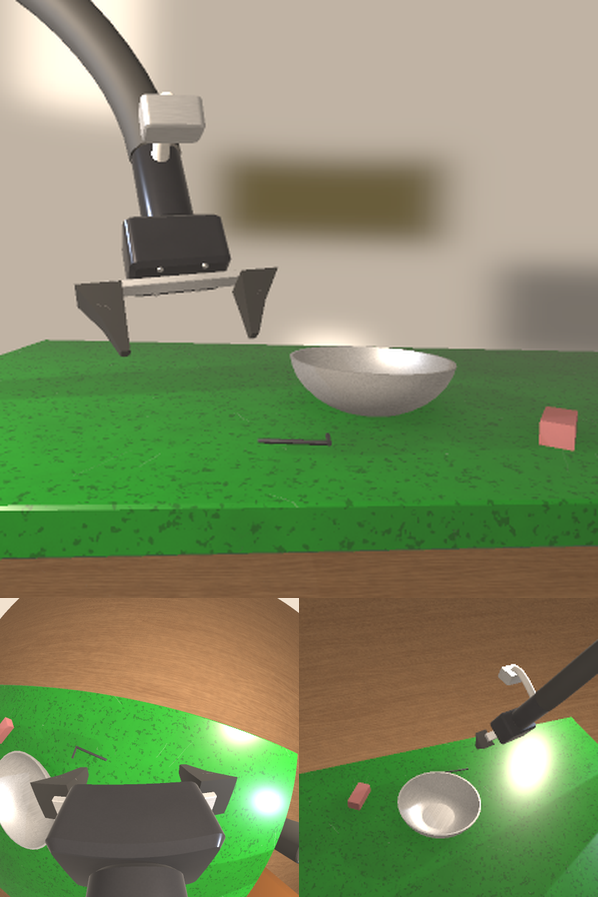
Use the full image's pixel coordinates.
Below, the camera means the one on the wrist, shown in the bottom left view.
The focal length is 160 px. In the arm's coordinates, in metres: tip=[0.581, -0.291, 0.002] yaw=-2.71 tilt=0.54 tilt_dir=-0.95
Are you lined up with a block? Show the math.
Block: pixel (3, 730)
Spot straight below the gripper: (139, 769)
Error right in the picture ≈ -0.278 m
Error up in the picture ≈ 0.078 m
Picture right, in the arm's axes = (cos(yaw), sin(yaw)) = (cos(-2.71), sin(-2.71)) = (-0.908, -0.418)
Picture up, in the arm's axes = (-sin(yaw), cos(yaw)) = (0.418, -0.908)
Move = error right × picture right + error up × picture up = -0.278 × (-0.908, -0.418) + 0.078 × (0.418, -0.908) = (0.285, 0.045) m
Goal = tip + move = (0.581, -0.291) + (0.285, 0.045) = (0.866, -0.246) m
Length of the move = √(0.285² + 0.045²) = 0.289 m
Lined up (within 0.02 m)? 0.289 ≥ 0.02, so no
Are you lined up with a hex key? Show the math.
Hex key: pixel (88, 752)
Spot straight below the gripper: (139, 769)
Error right in the picture ≈ -0.077 m
Error up in the picture ≈ 0.028 m
Picture right, in the arm's axes = (cos(yaw), sin(yaw)) = (cos(-2.71), sin(-2.71)) = (-0.908, -0.418)
Picture up, in the arm's axes = (-sin(yaw), cos(yaw)) = (0.418, -0.908)
Move = error right × picture right + error up × picture up = -0.077 × (-0.908, -0.418) + 0.028 × (0.418, -0.908) = (0.082, 0.007) m
Goal = tip + move = (0.581, -0.291) + (0.082, 0.007) = (0.663, -0.284) m
Length of the move = √(0.082² + 0.007²) = 0.082 m
Lined up (within 0.02 m)? 0.082 ≥ 0.02, so no
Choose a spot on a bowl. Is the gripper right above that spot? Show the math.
Bowl: pixel (20, 800)
Spot straight below the gripper: (139, 769)
Error right in the picture ≈ -0.232 m
Error up in the picture ≈ -0.061 m
Picture right, in the arm's axes = (cos(yaw), sin(yaw)) = (cos(-2.71), sin(-2.71)) = (-0.908, -0.418)
Picture up, in the arm's axes = (-sin(yaw), cos(yaw)) = (0.418, -0.908)
Move = error right × picture right + error up × picture up = -0.232 × (-0.908, -0.418) + (-0.061) × (0.418, -0.908) = (0.185, 0.152) m
Goal = tip + move = (0.581, -0.291) + (0.185, 0.152) = (0.766, -0.139) m
Length of the move = √(0.185² + 0.152²) = 0.239 m
Lined up (within 0.02 m)? 0.239 ≥ 0.02, so no
